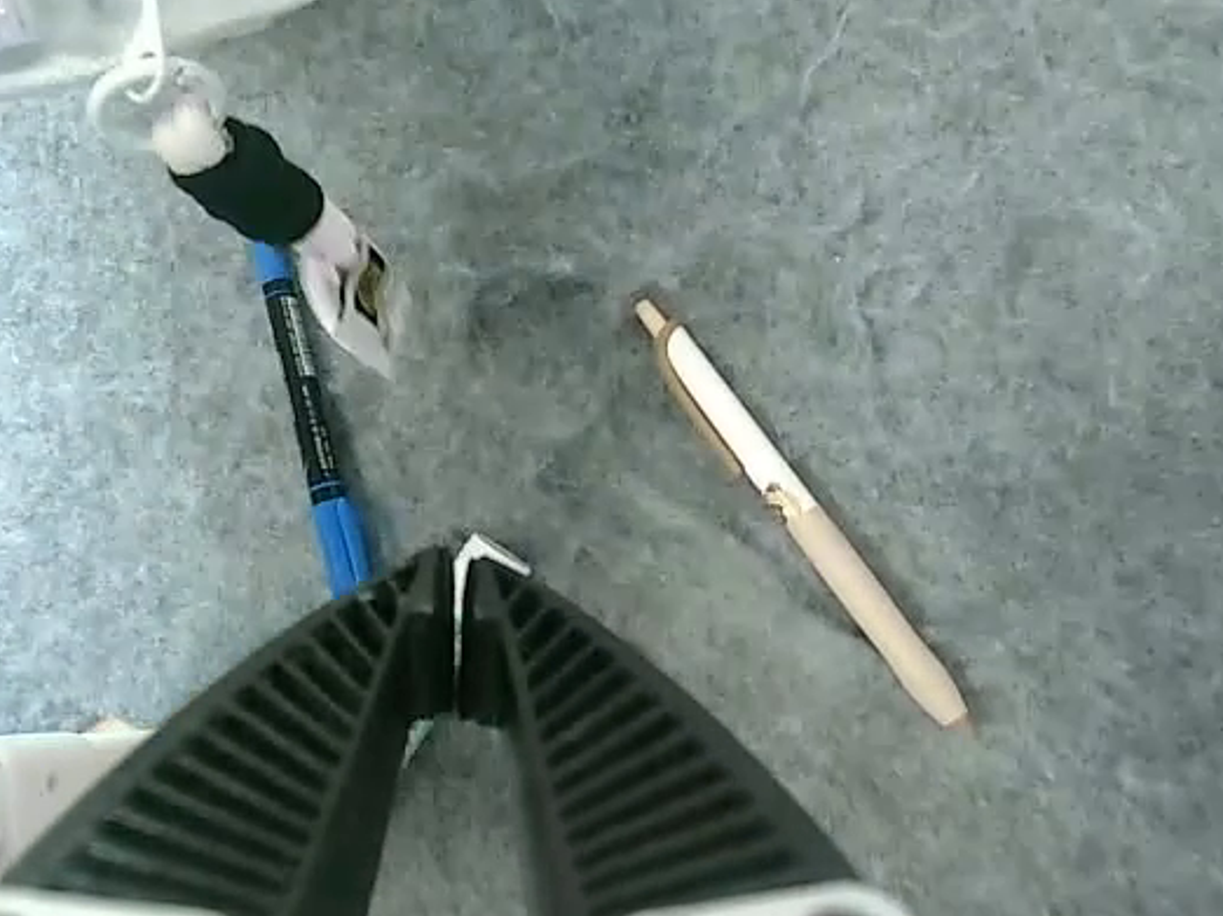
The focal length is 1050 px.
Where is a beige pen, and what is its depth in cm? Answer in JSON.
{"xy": [790, 516], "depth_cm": 28.5}
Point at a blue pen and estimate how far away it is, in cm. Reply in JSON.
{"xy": [310, 446], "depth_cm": 32.3}
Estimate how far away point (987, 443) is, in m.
0.281
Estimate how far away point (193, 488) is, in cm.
34.2
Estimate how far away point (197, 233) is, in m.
0.356
